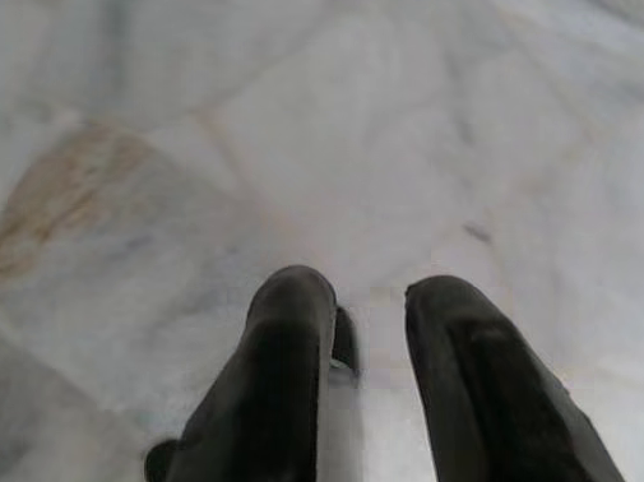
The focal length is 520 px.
the spot at <634, 436> depth value: 601 millimetres
the spot at <634, 436> distance from the spot at <96, 163>: 768 millimetres
camera proximity the spot at <96, 163> vs the spot at <614, 254>: The spot at <614, 254>
estimated depth of the spot at <199, 221>: 672 millimetres
measured depth of the spot at <514, 302>: 623 millimetres
